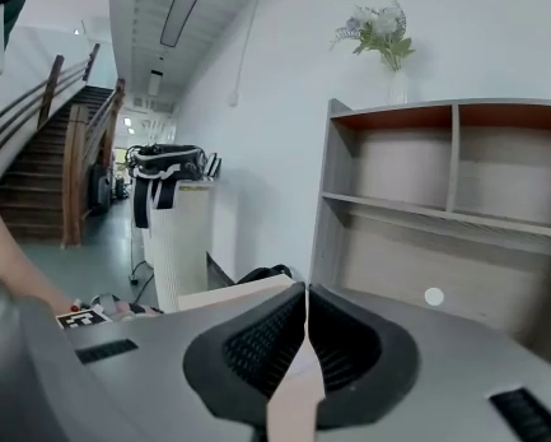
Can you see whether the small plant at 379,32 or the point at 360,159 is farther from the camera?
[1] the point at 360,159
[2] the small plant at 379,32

[1]

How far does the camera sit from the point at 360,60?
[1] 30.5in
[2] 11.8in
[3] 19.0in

[3]

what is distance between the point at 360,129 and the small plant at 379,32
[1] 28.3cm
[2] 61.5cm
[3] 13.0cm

[1]

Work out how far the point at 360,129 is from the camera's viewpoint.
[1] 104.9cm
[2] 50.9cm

[2]

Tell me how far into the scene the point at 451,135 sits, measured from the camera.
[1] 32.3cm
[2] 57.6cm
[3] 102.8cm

[1]

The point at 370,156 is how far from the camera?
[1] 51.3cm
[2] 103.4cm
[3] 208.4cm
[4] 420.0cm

[1]

